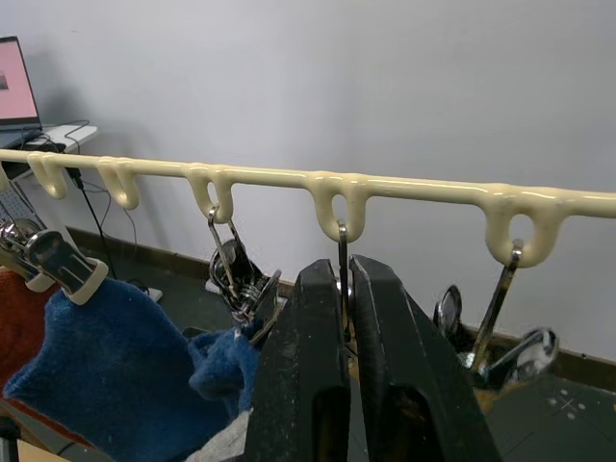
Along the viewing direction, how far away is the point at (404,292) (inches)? 3.2 inches
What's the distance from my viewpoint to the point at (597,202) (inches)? 3.9 inches
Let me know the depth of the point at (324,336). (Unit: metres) 0.068 metres
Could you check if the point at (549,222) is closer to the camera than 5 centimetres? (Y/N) N
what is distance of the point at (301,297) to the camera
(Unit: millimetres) 79 millimetres
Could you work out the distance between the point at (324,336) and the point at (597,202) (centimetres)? 8.4 centimetres
